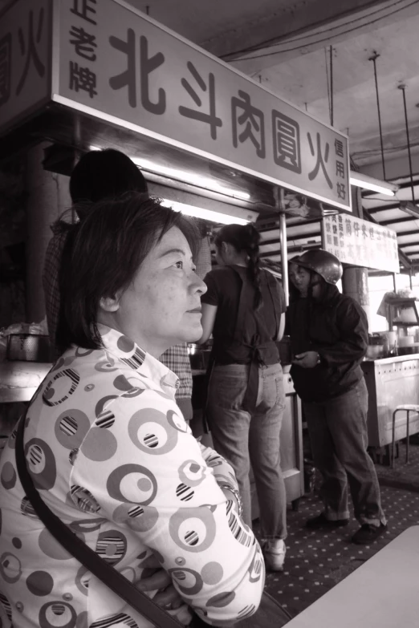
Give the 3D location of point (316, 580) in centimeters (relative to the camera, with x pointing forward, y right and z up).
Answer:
(261, 55, -138)

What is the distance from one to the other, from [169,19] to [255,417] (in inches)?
150

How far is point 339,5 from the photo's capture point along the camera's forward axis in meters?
4.09

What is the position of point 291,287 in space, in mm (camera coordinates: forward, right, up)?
(3725, 606, 195)

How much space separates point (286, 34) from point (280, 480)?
12.5ft

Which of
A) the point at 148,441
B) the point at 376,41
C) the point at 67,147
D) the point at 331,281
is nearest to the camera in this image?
the point at 148,441

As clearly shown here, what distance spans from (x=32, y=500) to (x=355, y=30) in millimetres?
4741

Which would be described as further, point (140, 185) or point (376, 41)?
point (376, 41)

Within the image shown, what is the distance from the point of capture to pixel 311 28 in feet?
14.2

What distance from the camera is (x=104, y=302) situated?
3.18ft

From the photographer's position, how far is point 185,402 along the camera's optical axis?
86.1 inches

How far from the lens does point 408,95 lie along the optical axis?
6832 millimetres

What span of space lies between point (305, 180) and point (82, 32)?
2041 millimetres

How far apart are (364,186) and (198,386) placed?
4.12 m

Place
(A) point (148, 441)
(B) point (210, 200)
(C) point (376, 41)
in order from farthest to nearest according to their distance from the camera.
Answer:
(C) point (376, 41) > (B) point (210, 200) > (A) point (148, 441)

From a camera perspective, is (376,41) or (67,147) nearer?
(67,147)

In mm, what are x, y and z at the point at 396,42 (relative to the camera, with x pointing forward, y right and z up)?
(5391, 1990, 2901)

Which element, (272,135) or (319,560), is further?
(272,135)

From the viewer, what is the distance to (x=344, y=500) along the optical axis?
3.41 meters

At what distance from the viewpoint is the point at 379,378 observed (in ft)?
17.1

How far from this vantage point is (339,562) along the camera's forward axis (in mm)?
2822

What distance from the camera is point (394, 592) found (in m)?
0.73

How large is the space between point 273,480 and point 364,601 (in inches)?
85.4
